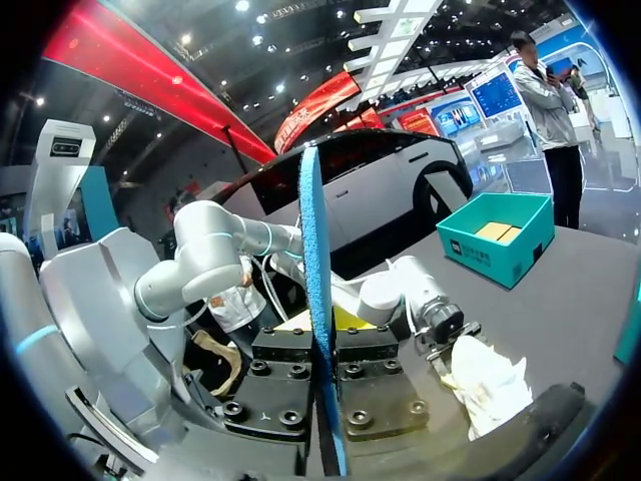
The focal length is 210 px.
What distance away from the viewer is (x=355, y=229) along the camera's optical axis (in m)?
2.740

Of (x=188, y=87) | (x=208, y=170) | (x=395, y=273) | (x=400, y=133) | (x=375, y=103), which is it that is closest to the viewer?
(x=395, y=273)

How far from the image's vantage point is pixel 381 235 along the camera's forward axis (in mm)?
2762

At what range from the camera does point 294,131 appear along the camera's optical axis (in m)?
5.736

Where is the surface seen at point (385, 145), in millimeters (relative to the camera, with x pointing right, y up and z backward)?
(803, 1143, -2616)

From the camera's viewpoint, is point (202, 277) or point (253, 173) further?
point (253, 173)

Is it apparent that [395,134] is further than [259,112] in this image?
No

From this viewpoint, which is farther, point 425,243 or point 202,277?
point 425,243

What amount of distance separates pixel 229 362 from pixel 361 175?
2558mm

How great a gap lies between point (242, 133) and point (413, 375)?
6.475m

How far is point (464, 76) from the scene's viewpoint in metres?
5.185

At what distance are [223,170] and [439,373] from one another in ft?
20.681

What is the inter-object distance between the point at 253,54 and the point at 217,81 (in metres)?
1.187

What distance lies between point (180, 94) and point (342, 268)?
17.974ft

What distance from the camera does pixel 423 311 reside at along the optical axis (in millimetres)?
411

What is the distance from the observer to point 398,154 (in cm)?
257.1

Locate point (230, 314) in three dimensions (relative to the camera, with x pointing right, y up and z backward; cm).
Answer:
(-60.1, -53.0, -118.8)

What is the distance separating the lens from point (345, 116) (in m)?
5.871

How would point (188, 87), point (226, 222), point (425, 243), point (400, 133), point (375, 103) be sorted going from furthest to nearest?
point (375, 103) → point (188, 87) → point (400, 133) → point (425, 243) → point (226, 222)

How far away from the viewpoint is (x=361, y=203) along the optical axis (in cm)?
267.9

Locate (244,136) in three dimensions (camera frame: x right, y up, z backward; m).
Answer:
(-2.338, 2.743, -5.456)

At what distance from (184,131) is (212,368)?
6063 millimetres

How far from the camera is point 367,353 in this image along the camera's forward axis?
75mm
